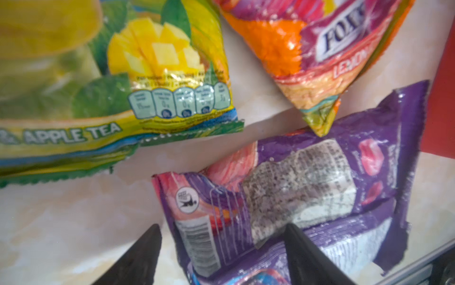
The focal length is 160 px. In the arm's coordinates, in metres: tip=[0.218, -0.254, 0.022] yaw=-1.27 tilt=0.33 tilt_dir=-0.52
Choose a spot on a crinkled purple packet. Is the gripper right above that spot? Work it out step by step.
Crinkled purple packet: at (307, 177)
Going straight down, the gripper lands at: (220, 234)
Offset right in the image ≈ 0.043 m
Offset up in the image ≈ 0.036 m
Image right, in the arm's axes = (cos(yaw), sin(yaw)) = (cos(-1.27), sin(-1.27)) = (0.296, -0.955)
Image up, in the arm's axes = (-sin(yaw), cos(yaw)) = (0.955, 0.296)
Move = offset right * image right + offset up * image up = 0.043 * (0.296, -0.955) + 0.036 * (0.955, 0.296) = (0.047, -0.030) m
Target = tip + move = (0.218, -0.254) + (0.047, -0.030) = (0.265, -0.284) m
Distance to move = sqrt(0.047^2 + (-0.030)^2) = 0.056 m
Lined up (within 0.02 m)? 0.056 >= 0.02, so no
